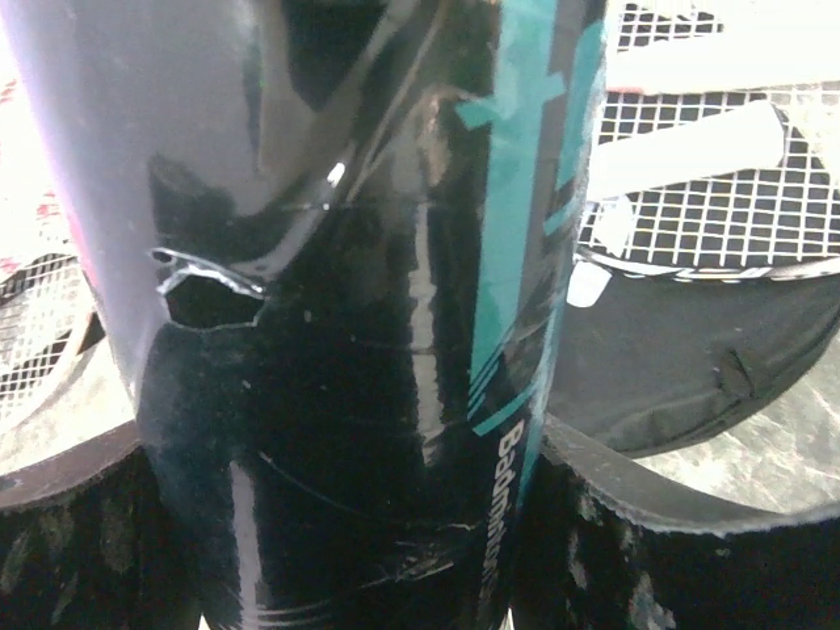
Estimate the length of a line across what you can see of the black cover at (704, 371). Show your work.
Actual span: about 7.4 cm
Edge pixels: (704, 281), (705, 439)
Apparent span = sqrt((705 - 704)^2 + (439 - 281)^2) = 158 px
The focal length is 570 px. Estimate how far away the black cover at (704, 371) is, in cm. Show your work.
Distance from the camera = focal length * actual span / apparent span = 570 * 7.4 / 158 = 26.7 cm
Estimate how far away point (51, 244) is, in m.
0.435
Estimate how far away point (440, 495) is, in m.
0.076
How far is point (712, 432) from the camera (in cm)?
25.2
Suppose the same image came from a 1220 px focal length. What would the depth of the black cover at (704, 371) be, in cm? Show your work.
Distance from the camera = focal length * actual span / apparent span = 1220 * 7.4 / 158 = 57.1 cm
